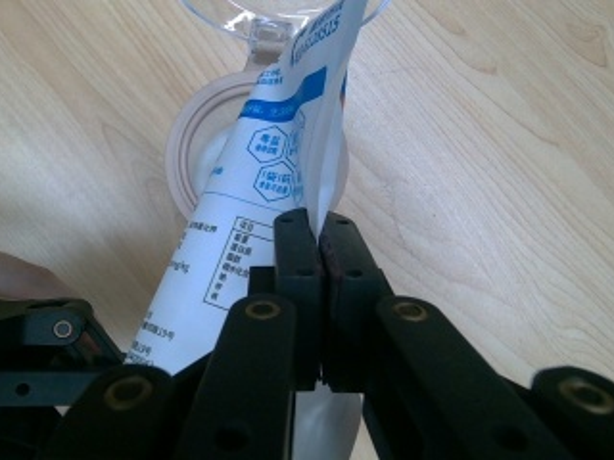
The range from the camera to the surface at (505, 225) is 11 inches.
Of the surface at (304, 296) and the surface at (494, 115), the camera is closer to the surface at (304, 296).
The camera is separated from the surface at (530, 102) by 11 inches.
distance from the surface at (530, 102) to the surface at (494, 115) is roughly 1 inch
